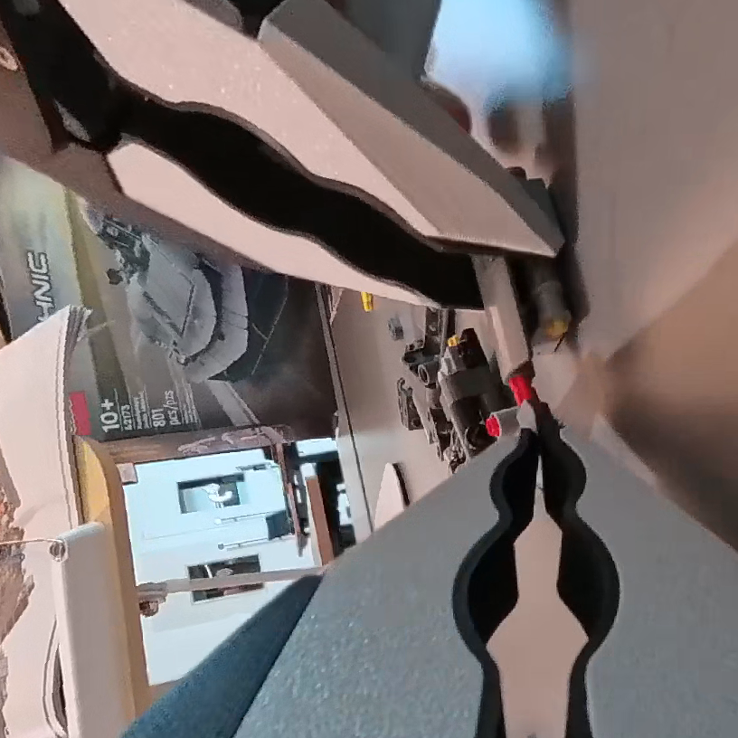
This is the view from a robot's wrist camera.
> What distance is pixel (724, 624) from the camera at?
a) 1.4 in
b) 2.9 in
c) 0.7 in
b)
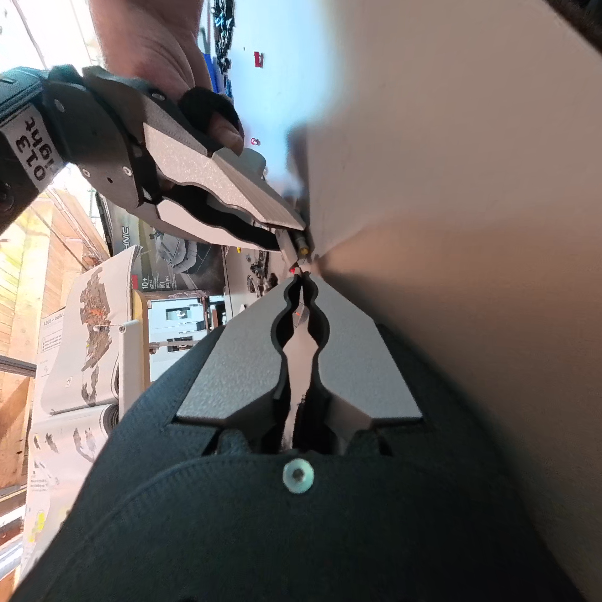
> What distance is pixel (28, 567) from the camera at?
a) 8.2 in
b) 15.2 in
b)
